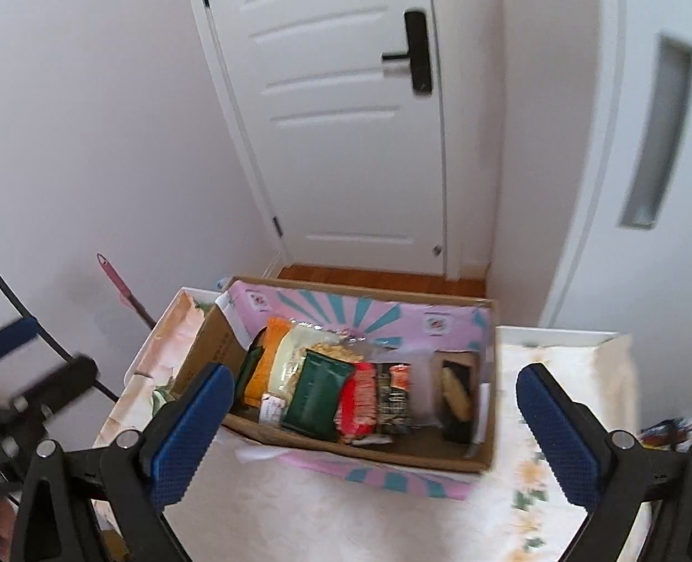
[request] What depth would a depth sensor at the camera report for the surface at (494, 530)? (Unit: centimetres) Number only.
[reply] 24.2
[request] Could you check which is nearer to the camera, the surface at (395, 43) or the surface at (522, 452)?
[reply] surface at (522, 452)
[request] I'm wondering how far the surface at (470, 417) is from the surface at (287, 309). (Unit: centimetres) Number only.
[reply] 25.4
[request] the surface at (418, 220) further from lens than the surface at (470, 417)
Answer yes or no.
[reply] Yes.
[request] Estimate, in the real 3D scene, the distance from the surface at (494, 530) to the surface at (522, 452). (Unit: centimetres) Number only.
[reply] 9.2
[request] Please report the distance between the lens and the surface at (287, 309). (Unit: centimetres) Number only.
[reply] 42.4
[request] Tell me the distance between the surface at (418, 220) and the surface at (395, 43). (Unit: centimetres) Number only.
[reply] 68.5
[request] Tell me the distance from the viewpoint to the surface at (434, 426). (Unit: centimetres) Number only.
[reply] 31.6
